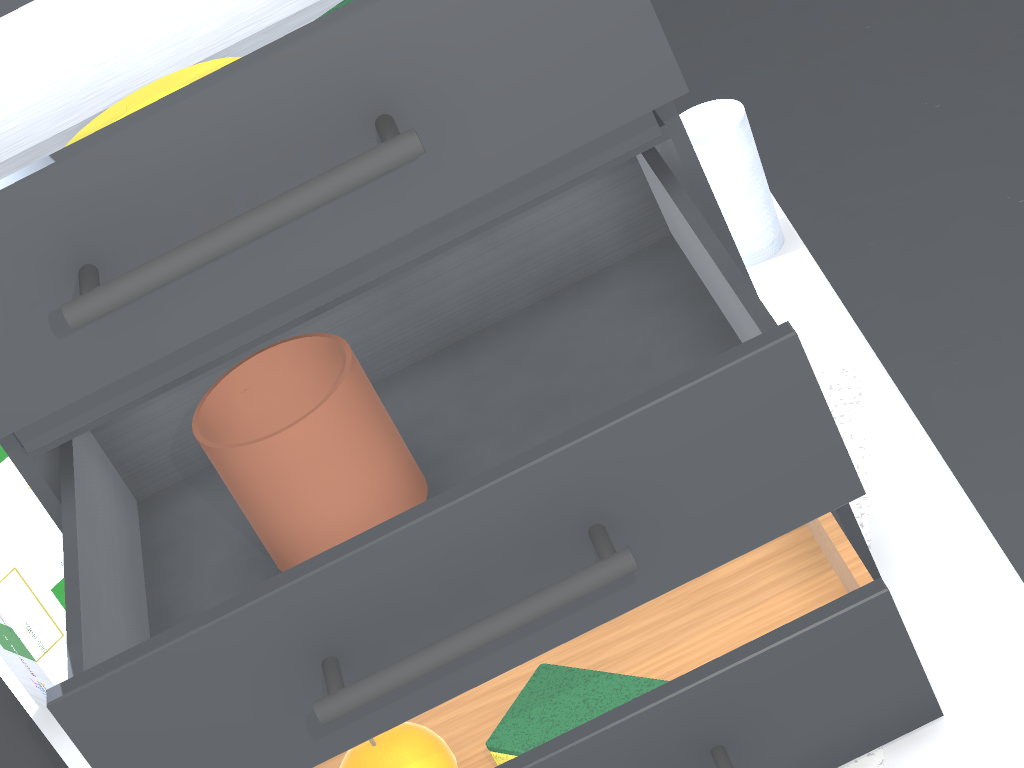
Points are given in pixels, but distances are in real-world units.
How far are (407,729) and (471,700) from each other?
101mm

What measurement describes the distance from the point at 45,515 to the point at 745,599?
0.484 m

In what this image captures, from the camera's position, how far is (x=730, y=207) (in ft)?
5.153

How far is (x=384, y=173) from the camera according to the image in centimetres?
82.7

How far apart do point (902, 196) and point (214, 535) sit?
2.024 meters

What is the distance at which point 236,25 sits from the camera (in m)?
1.129

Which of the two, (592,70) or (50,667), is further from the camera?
(50,667)

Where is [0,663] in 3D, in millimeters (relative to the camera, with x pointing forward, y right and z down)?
(1602, -381, 208)

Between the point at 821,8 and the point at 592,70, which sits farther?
the point at 821,8

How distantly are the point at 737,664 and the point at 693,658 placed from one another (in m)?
0.164

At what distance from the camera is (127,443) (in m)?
1.219

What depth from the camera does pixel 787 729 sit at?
112.8 centimetres

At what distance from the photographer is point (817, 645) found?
1.105 m

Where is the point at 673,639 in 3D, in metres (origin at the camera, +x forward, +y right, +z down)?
(1.285, 0.096, 0.152)

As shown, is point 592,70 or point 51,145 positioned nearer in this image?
point 592,70

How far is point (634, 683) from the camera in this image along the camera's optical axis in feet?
3.989

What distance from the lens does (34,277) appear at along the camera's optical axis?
85.3cm

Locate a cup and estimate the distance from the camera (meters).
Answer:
(735, 176), 1.556 meters
